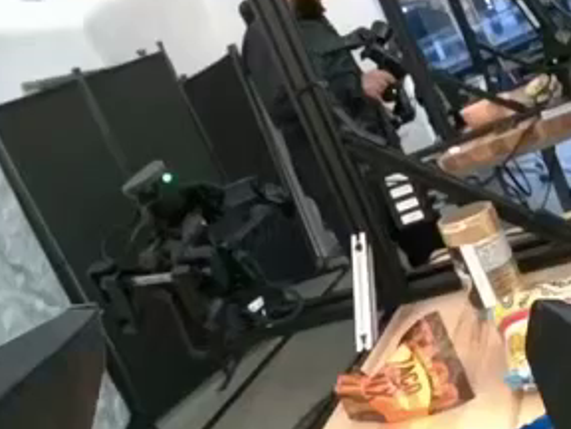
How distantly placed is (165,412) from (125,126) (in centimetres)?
149.5

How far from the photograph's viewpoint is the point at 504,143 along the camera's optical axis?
5.633 feet

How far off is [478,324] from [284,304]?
358 millimetres

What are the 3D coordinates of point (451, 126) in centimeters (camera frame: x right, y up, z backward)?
(49.8, 26.5, -197.4)

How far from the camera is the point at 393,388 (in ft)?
1.809

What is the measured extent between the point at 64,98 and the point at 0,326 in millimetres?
1157

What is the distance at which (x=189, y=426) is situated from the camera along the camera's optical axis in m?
3.114

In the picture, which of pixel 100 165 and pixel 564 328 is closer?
pixel 564 328

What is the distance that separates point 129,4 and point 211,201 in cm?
354.8

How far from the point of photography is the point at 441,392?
0.538 m

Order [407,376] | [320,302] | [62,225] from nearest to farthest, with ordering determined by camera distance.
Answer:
[407,376]
[320,302]
[62,225]

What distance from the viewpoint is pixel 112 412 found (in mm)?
3099

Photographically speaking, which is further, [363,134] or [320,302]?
[320,302]

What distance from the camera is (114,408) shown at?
10.226 ft

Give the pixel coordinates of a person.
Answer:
(304, 24)

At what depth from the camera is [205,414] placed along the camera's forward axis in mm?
3178

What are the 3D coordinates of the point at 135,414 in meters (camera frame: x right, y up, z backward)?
(-0.751, -0.997, -3.197)

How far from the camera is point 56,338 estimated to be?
0.292 ft
